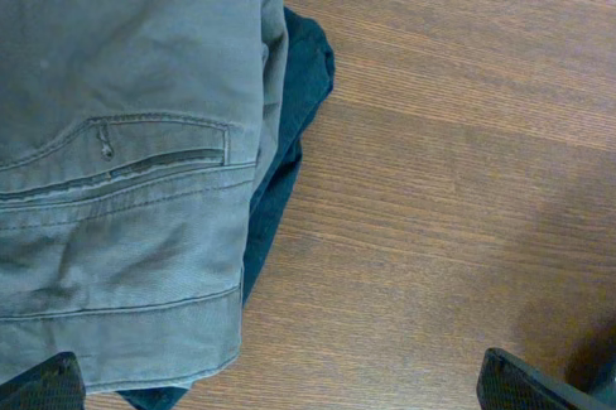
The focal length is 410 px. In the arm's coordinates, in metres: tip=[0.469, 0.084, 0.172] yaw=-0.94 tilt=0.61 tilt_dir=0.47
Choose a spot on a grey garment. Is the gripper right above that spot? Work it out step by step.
Grey garment: at (78, 114)
Where the gripper would land: (251, 317)
Error right in the picture ≈ -0.085 m
Error up in the picture ≈ 0.098 m
Picture right, in the arm's axes = (cos(yaw), sin(yaw)) = (cos(-0.94), sin(-0.94)) = (0.590, -0.808)
Picture up, in the arm's axes = (-sin(yaw), cos(yaw)) = (0.808, 0.590)
Move = error right × picture right + error up × picture up = -0.085 × (0.590, -0.808) + 0.098 × (0.808, 0.590) = (0.029, 0.127) m
Goal = tip + move = (0.469, 0.084) + (0.029, 0.127) = (0.498, 0.211) m
Distance to move = √(0.029² + 0.127²) = 0.130 m
Lined up (within 0.02 m)? 0.130 ≥ 0.02, so no
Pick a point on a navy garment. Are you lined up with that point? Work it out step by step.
Navy garment: at (309, 64)
Where the gripper would land: (251, 317)
Error right in the picture ≈ 0.030 m
Error up in the picture ≈ 0.155 m
Picture right, in the arm's axes = (cos(yaw), sin(yaw)) = (cos(-0.94), sin(-0.94)) = (0.590, -0.808)
Picture up, in the arm's axes = (-sin(yaw), cos(yaw)) = (0.808, 0.590)
Move = error right × picture right + error up × picture up = 0.030 × (0.590, -0.808) + 0.155 × (0.808, 0.590) = (0.143, 0.067) m
Goal = tip + move = (0.469, 0.084) + (0.143, 0.067) = (0.612, 0.151) m
Distance to move = √(0.143² + 0.067²) = 0.158 m
Lined up (within 0.02 m)? 0.158 ≥ 0.02, so no
